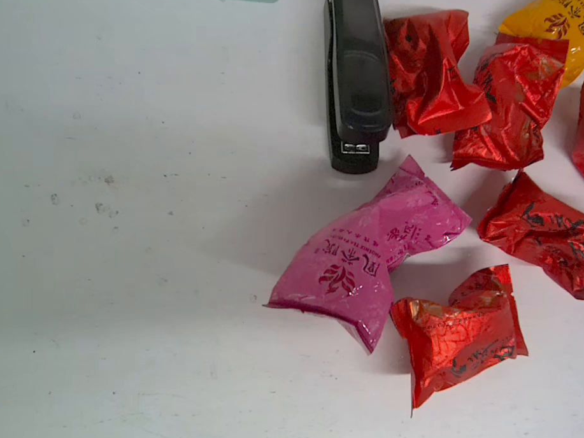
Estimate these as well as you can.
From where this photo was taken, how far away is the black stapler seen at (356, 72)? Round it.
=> about 23 cm
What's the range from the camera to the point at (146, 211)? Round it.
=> about 25 cm
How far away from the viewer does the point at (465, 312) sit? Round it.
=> about 19 cm
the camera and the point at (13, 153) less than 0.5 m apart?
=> yes
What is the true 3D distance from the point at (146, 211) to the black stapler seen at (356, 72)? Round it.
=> about 13 cm
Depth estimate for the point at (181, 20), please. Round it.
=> about 28 cm
